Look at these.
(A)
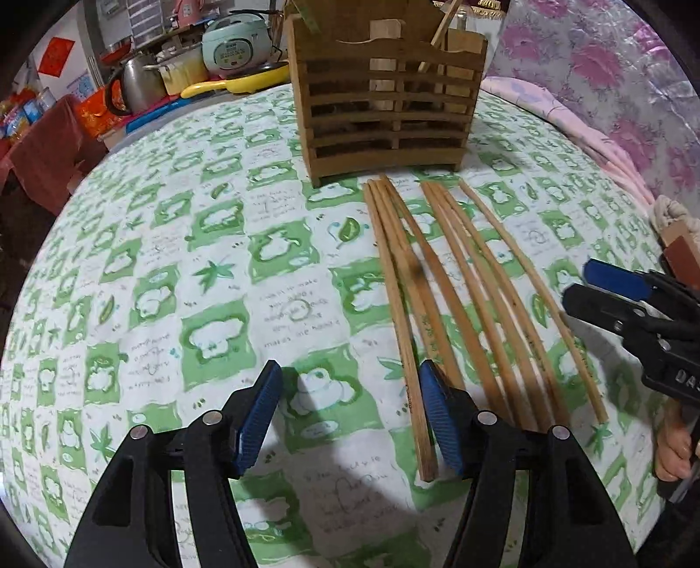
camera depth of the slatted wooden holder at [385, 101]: 15.6cm.
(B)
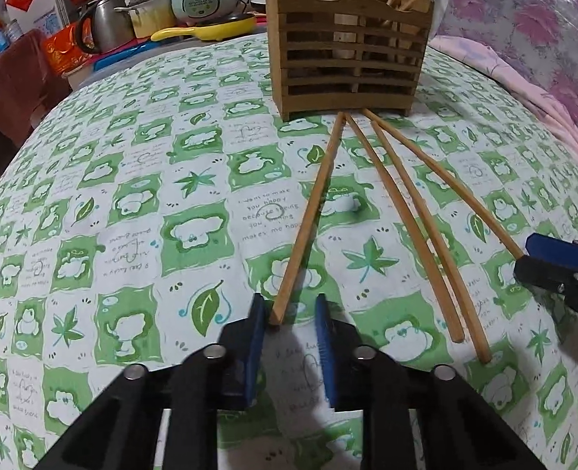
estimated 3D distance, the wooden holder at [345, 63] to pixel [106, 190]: 23.0cm.
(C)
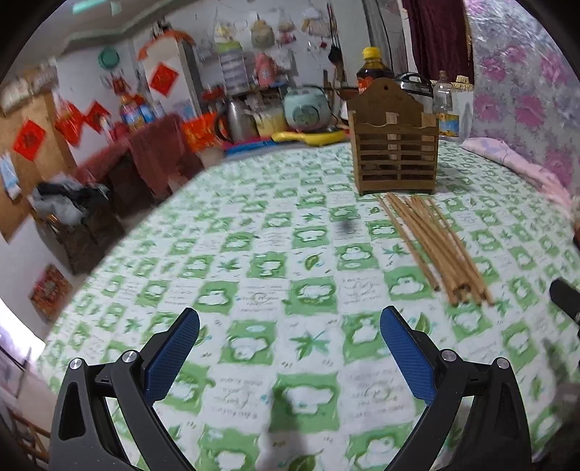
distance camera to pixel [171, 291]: 22.4cm.
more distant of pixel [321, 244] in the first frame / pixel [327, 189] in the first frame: Pixel [327, 189] in the first frame.
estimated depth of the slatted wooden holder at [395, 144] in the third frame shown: 29.9cm.
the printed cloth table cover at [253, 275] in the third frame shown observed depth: 24.3cm.
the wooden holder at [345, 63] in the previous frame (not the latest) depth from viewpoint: 19.3cm.
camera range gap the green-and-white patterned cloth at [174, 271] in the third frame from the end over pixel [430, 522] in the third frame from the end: 7.2cm.
